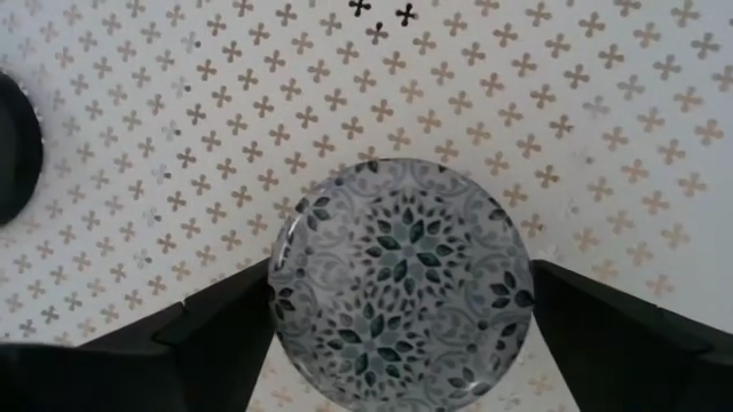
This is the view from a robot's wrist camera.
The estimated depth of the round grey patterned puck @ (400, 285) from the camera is 9.2 centimeters.
